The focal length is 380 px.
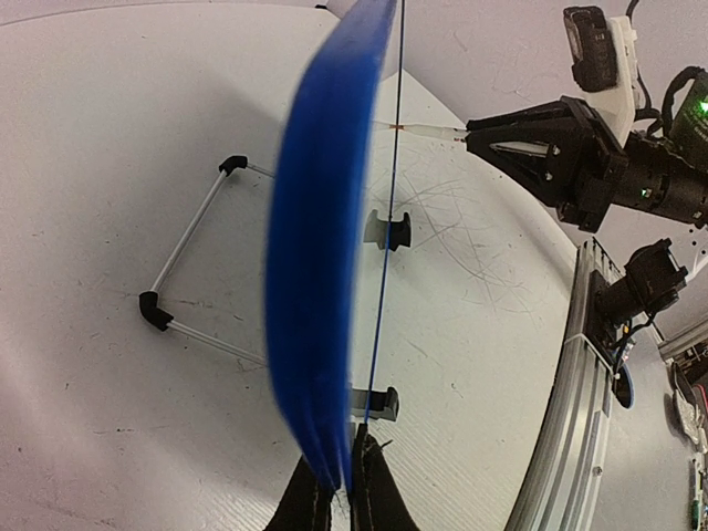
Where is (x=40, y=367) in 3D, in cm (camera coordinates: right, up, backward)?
(-16.4, -5.9, -15.1)

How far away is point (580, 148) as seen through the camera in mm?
206

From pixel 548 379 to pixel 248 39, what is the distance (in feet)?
1.854

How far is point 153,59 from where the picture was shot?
0.330 meters

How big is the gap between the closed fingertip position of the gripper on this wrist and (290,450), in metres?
0.125

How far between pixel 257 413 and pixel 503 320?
275 mm

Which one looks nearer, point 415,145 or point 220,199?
point 220,199

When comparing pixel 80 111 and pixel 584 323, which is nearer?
pixel 80 111

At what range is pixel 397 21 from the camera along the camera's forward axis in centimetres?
65.5

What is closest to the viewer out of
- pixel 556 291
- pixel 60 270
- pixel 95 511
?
pixel 95 511

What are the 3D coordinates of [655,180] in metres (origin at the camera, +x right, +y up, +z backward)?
(0.220, 0.055, -0.200)

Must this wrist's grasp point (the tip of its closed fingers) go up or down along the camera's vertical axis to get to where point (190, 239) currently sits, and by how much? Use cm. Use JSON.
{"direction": "up", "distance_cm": 6.5}

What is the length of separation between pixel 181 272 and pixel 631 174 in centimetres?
31.2

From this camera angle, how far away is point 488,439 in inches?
10.70

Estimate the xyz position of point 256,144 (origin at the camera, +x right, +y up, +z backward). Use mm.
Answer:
(-81, 105, -330)

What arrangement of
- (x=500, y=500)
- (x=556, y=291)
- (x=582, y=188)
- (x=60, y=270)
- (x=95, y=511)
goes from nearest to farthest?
1. (x=95, y=511)
2. (x=60, y=270)
3. (x=582, y=188)
4. (x=500, y=500)
5. (x=556, y=291)

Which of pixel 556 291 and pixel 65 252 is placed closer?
pixel 65 252

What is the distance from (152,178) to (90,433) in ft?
0.601

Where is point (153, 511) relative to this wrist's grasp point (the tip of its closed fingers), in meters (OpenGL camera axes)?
(-0.097, -0.076, -0.049)

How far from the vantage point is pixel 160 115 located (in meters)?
0.292

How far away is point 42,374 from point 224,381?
106mm

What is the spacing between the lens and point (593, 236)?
2.075 ft

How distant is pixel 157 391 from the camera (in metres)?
0.181

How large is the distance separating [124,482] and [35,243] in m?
0.153

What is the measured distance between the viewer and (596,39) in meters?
0.162

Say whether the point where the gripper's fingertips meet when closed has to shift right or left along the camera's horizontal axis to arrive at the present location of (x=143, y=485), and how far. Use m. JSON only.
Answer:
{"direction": "left", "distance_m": 0.103}

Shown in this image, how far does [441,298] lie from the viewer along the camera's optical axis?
1.107 feet
